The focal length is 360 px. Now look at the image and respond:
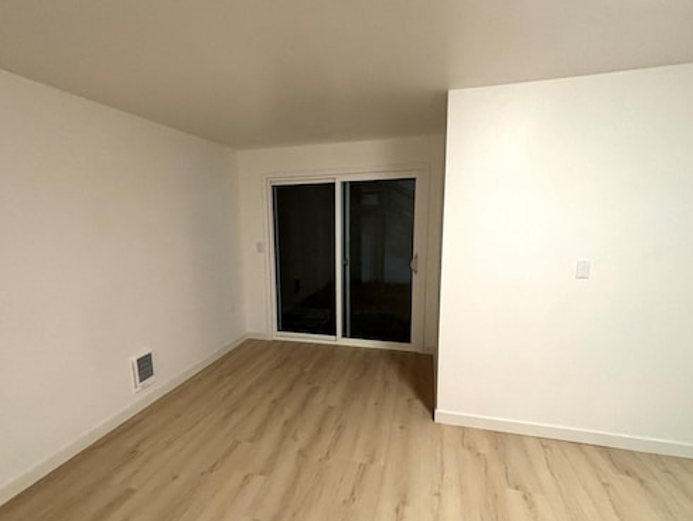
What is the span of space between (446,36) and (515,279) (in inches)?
60.4

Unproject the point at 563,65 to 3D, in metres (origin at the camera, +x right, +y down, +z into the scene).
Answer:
(1.18, -1.06, 2.14)

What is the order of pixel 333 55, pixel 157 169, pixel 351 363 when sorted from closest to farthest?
pixel 333 55 → pixel 157 169 → pixel 351 363

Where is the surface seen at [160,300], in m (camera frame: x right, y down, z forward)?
(-1.61, 0.35, 2.92)

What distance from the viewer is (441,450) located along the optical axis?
234 centimetres

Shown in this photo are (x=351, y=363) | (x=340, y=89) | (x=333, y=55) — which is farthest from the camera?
(x=351, y=363)

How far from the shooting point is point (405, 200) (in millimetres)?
4030

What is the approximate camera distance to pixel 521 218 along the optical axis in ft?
8.01

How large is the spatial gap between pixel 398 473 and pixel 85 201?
2.64 m

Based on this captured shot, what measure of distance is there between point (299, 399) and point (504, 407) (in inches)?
61.7

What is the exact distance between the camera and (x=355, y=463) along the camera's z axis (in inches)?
85.3

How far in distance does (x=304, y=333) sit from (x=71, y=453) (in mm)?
2671

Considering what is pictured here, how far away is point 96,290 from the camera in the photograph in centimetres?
232

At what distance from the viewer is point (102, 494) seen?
1812 mm

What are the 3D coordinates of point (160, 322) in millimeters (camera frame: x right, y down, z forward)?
(-1613, 537, 2908)

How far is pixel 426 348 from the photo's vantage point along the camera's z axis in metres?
4.04

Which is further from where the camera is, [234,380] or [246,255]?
[246,255]

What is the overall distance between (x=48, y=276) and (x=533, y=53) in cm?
296

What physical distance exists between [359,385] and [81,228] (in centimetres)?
252

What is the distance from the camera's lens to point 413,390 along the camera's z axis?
3.18 m

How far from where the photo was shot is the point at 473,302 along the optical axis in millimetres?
2562

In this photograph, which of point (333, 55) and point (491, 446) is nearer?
point (333, 55)

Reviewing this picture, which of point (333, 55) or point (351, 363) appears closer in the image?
point (333, 55)
